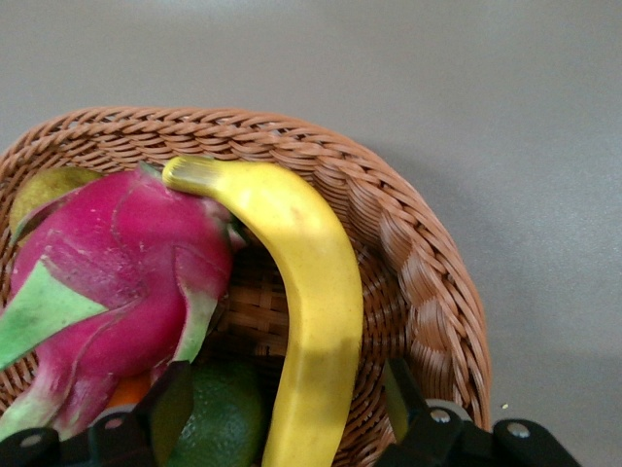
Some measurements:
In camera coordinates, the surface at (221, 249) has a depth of 0.194 meters.
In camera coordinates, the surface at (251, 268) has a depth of 0.240 meters.
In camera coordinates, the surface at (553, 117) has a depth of 0.207 meters.
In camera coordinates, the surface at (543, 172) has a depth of 0.207 meters.
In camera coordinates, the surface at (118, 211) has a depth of 0.169 meters.
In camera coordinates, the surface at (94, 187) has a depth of 0.184 meters.
